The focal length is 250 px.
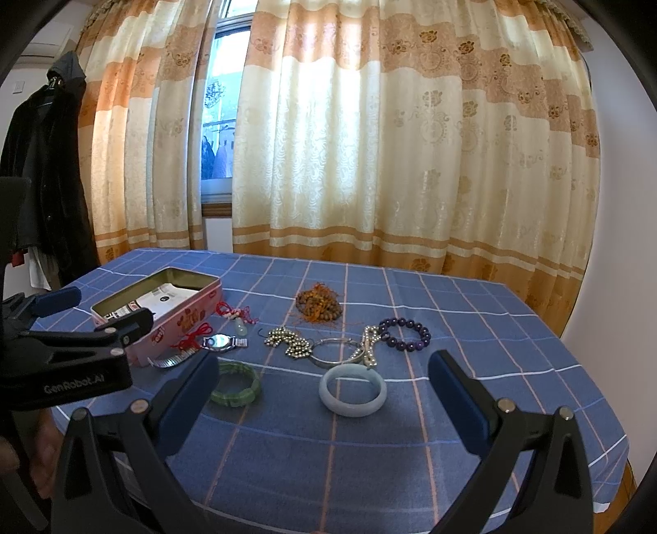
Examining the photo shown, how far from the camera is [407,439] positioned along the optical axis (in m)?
0.195

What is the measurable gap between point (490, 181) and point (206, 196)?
1280 mm

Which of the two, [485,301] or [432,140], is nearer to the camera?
[485,301]

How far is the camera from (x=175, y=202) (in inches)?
33.82

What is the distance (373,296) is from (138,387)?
1.380ft

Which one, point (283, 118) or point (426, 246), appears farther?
point (426, 246)

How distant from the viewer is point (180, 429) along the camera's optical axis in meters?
0.065

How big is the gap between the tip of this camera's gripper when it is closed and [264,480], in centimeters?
13.6

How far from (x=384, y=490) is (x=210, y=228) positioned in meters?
1.138

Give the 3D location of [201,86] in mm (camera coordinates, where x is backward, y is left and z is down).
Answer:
(-742, 508, -832)

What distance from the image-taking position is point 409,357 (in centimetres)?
31.4

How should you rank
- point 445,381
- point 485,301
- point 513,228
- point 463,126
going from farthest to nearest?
point 513,228 → point 463,126 → point 485,301 → point 445,381

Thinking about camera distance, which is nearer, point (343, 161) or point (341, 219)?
point (343, 161)

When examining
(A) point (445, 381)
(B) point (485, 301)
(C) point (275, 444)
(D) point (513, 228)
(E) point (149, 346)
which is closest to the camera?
(A) point (445, 381)

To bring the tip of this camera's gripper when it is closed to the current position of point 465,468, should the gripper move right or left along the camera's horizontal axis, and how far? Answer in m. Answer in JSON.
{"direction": "right", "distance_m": 0.132}

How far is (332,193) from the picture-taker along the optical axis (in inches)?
35.80

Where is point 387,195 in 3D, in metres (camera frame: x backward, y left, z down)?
(-0.877, -0.248, -0.318)

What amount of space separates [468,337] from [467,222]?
0.739 m

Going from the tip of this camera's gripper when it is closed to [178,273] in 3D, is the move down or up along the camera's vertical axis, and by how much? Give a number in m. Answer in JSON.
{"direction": "up", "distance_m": 0.051}

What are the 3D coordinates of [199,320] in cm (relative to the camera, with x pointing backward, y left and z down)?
(-35.5, 18.7, 6.1)

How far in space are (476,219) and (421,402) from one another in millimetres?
952

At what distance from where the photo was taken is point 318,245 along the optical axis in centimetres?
94.1

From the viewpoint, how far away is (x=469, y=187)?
83.6cm

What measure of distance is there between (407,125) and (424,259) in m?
0.515

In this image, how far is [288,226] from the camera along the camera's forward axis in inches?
36.21

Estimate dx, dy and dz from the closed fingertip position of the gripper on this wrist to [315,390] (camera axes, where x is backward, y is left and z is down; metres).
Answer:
(-0.129, 0.006, 0.084)

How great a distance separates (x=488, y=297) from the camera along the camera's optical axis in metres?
0.495
